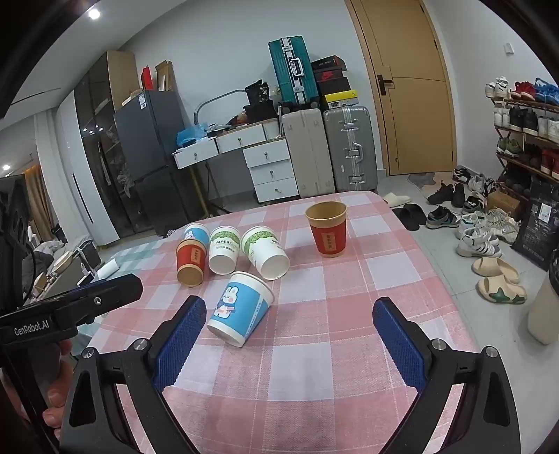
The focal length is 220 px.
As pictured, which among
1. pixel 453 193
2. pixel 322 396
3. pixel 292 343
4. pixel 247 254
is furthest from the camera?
pixel 453 193

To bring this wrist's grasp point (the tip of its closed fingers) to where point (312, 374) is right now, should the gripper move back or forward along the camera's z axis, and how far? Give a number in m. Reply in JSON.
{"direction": "forward", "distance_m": 0.080}

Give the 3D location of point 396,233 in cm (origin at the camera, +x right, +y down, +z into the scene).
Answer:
(21.9, -1.6, 39.9)

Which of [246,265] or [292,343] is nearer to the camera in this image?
[292,343]

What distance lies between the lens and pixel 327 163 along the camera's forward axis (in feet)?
5.164

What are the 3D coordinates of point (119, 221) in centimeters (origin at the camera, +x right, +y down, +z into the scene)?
(-215.2, -25.9, 209.8)

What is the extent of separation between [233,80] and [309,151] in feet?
3.710

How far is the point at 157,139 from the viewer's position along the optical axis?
1.478 meters

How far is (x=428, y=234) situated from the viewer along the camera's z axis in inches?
43.52

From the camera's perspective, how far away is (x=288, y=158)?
158.0cm

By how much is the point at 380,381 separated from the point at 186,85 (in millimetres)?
2600

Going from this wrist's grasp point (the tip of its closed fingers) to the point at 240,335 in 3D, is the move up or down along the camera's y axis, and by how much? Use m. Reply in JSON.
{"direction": "down", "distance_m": 0.078}

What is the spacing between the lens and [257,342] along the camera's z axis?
0.265m

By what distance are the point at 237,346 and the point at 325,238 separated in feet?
0.728

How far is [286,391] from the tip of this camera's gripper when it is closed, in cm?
14.6

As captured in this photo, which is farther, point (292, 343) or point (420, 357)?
point (292, 343)

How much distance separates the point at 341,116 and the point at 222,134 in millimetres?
931

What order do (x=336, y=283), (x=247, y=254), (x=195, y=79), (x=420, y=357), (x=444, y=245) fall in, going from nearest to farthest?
(x=420, y=357), (x=336, y=283), (x=247, y=254), (x=444, y=245), (x=195, y=79)

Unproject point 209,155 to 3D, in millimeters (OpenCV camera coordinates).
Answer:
(-647, -699, 1560)

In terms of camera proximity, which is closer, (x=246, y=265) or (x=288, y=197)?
(x=246, y=265)

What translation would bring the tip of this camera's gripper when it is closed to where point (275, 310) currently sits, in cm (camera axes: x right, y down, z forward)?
(-2.1, 6.6, 17.9)

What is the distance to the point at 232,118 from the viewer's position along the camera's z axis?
1.643 meters

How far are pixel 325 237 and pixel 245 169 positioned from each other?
6.318ft

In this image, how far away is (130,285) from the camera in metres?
0.116

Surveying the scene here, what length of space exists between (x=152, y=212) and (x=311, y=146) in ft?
5.481

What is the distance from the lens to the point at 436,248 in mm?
984

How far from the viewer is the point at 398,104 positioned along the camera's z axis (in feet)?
5.374
